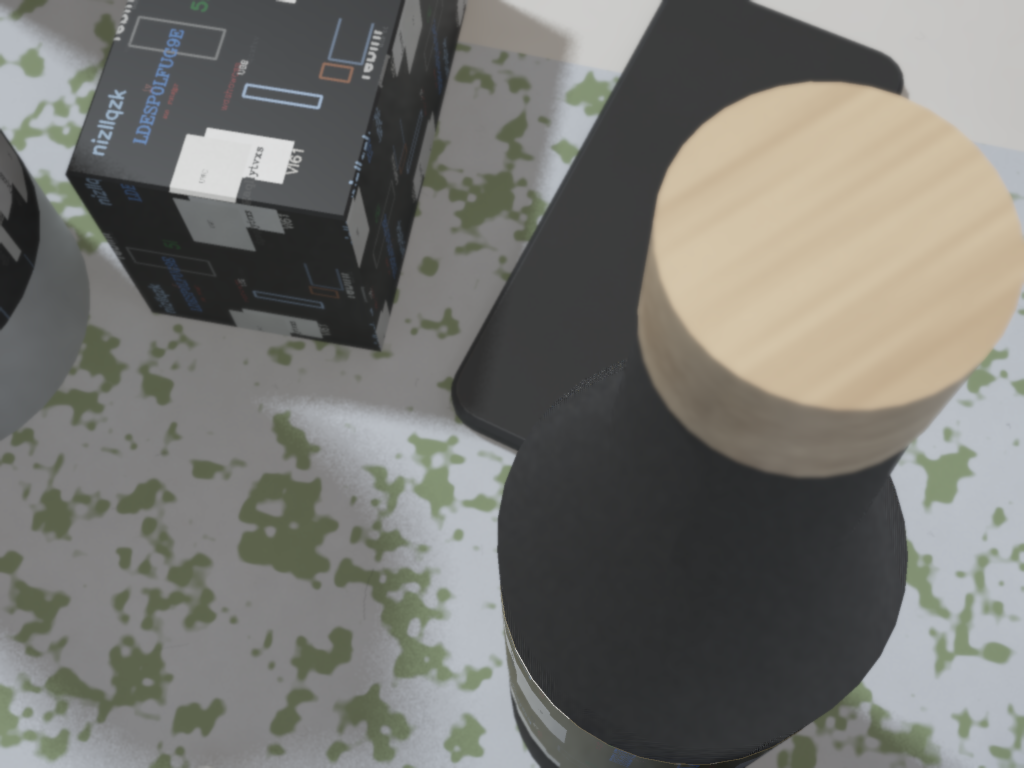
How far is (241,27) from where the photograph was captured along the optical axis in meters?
0.306

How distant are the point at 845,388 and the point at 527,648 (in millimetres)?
100

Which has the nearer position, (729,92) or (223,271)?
(223,271)

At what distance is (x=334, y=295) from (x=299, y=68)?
0.183 ft

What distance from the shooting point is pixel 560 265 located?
1.168ft

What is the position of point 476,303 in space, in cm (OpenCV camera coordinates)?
(-1.0, -2.2, 36.1)

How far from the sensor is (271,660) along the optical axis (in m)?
0.326

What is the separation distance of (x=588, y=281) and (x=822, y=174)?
0.800 ft

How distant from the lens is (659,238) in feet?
0.356

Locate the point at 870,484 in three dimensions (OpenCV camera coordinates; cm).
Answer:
(3.5, 1.0, 12.9)

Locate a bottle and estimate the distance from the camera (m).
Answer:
(752,434), 0.112 m

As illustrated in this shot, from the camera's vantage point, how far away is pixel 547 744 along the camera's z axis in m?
0.260

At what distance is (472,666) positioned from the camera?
0.325 metres

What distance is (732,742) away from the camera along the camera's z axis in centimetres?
18.3

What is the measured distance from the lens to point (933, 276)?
4.21 inches

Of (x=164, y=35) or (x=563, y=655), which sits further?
(x=164, y=35)

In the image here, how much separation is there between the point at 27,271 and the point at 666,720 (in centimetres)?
20.8

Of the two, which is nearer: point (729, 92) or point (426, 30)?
point (426, 30)
